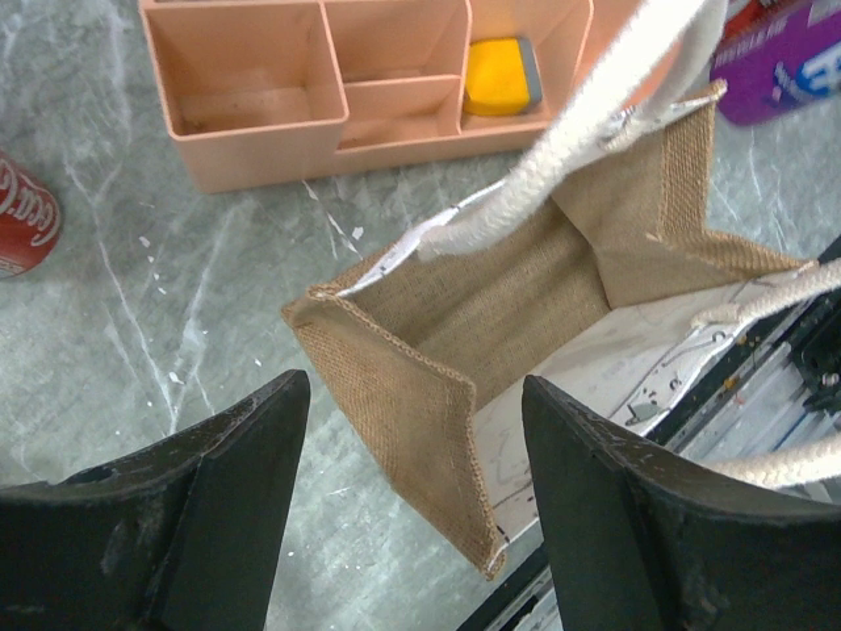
<question>Is the purple can at (778, 69) leftward or rightward of the gripper?</question>
<answer>My answer: right.</answer>
<question>Is the red can at (30, 216) leftward or rightward of the gripper?</question>
<answer>My answer: left.</answer>
<question>Is the canvas bag at (463, 321) leftward or rightward of the gripper?</question>
<answer>My answer: right.</answer>
<question>In the direction the gripper is pointing, how far off is the canvas bag at (463, 321), in cm? Roughly is fine.</question>
<answer>15 cm in the pointing direction.</answer>
<question>The red can at (30, 216) — how far ahead of the fingertips along the approach axis, in cm? Roughly is fine.</question>
<answer>I'd say 11 cm.</answer>
